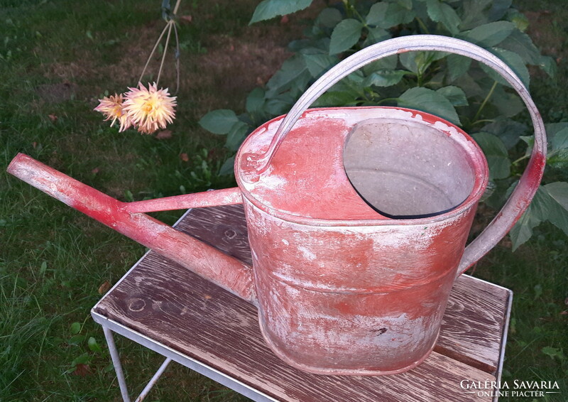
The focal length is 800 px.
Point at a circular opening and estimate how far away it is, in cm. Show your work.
Location: (407, 168)
Edge pixels: (344, 148), (472, 188)
Size in pixels = sqrt((472 - 344)**2 + (188 - 148)**2) = 134 px
Physical size ~ 18.0 cm
Depth = focal length * physical size / size in pixels = 800 * 18.0 / 134 = 107.5 cm
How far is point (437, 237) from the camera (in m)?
0.915
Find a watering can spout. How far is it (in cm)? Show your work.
Location: (148, 224)
Edge pixels: (11, 162), (252, 275)
Size in pixels = sqrt((252 - 11)**2 + (275 - 162)**2) = 266 px
Physical size ~ 35.4 cm
Depth = focal length * physical size / size in pixels = 800 * 35.4 / 266 = 106.5 cm
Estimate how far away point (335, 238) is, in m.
0.908
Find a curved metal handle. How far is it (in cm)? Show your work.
Location: (451, 47)
Edge pixels: (334, 67), (538, 184)
Size in pixels = sqrt((538 - 334)**2 + (184 - 67)**2) = 235 px
Physical size ~ 26.3 cm
Depth = focal length * physical size / size in pixels = 800 * 26.3 / 235 = 89.5 cm
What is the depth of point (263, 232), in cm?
94.8
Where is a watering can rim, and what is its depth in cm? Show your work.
Location: (381, 219)
Edge pixels: (236, 180), (488, 176)
Size in pixels = sqrt((488 - 236)**2 + (180 - 176)**2) = 252 px
Physical size ~ 29.0 cm
Depth = focal length * physical size / size in pixels = 800 * 29.0 / 252 = 92.1 cm
